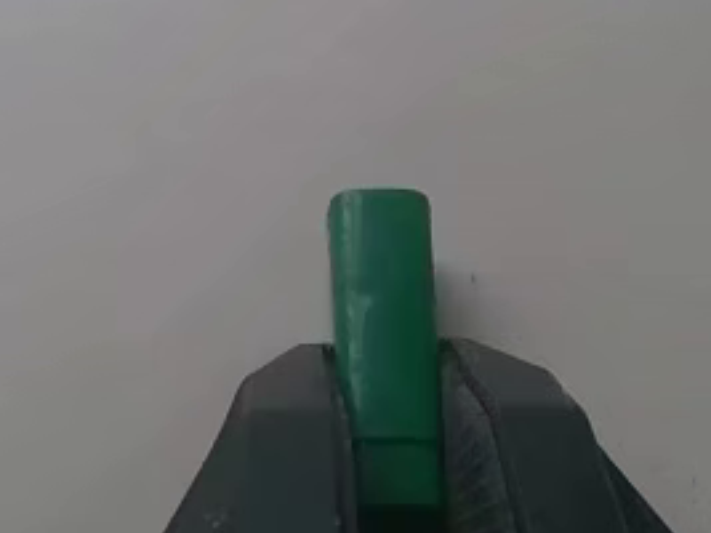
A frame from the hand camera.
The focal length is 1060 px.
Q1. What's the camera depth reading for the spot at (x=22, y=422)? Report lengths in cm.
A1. 10.4

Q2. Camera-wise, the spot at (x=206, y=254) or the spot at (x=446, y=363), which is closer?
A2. spot at (x=446, y=363)

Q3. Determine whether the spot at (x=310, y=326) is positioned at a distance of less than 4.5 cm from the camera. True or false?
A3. False

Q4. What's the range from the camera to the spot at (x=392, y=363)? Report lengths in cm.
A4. 9.4

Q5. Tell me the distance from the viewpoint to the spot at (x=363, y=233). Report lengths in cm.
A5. 9.9

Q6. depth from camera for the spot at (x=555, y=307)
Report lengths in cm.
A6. 11.3

